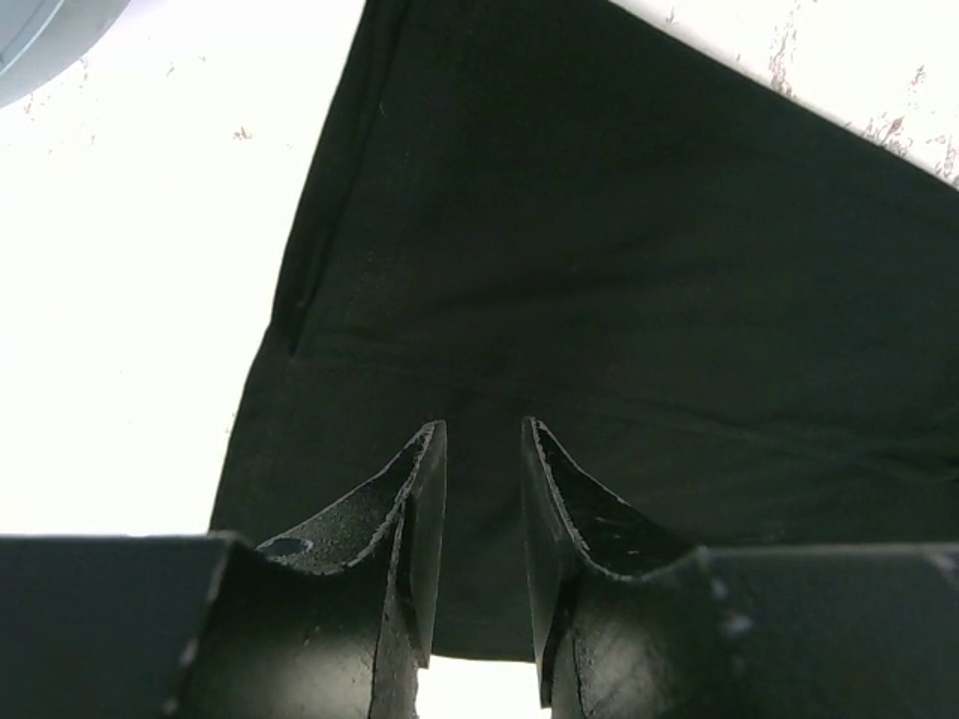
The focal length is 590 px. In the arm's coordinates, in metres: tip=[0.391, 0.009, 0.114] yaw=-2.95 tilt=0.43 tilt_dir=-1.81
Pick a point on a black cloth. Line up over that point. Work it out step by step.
Black cloth: pixel (564, 223)
Where the gripper would land: (437, 291)
Gap right in the image ~ 0.052 m
Gap up in the image ~ 0.025 m
Image right, in the arm's axes = (cos(yaw), sin(yaw)) = (cos(-2.95), sin(-2.95)) = (-0.982, -0.190)
Image up, in the arm's axes = (-sin(yaw), cos(yaw)) = (0.190, -0.982)
Move = gap right * image right + gap up * image up = 0.052 * (-0.982, -0.190) + 0.025 * (0.190, -0.982) = (-0.046, -0.034) m
Goal = tip + move = (0.391, 0.009) + (-0.046, -0.034) = (0.345, -0.025) m
Length of the move = sqrt((-0.046)**2 + (-0.034)**2) = 0.057 m
Already lined up (within 0.02 m)? 0.057 >= 0.02, so no
